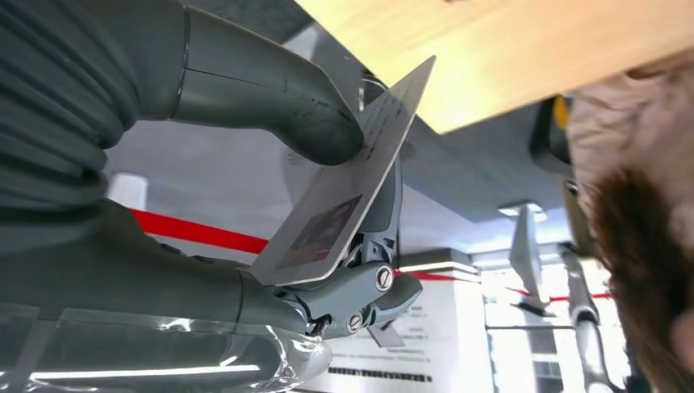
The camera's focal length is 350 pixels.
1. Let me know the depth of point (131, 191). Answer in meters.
2.568 m
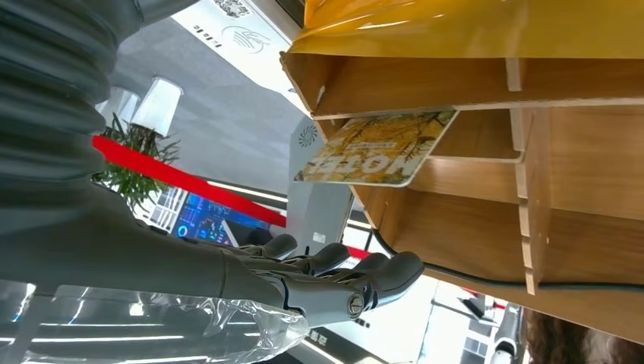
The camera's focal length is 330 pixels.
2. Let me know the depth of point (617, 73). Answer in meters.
0.087 m
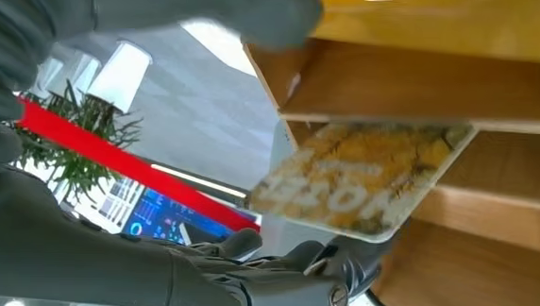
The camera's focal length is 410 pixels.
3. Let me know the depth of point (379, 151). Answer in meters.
0.105 m
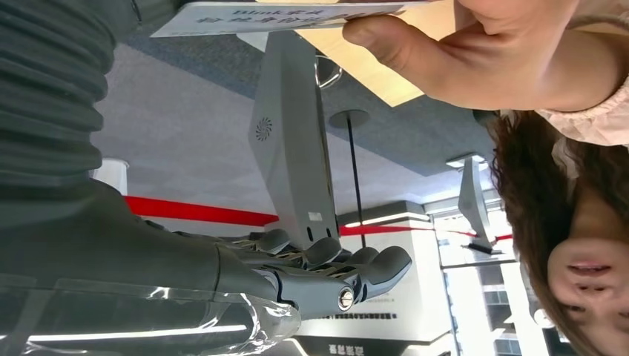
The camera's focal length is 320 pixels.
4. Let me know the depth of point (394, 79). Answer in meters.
0.526 m
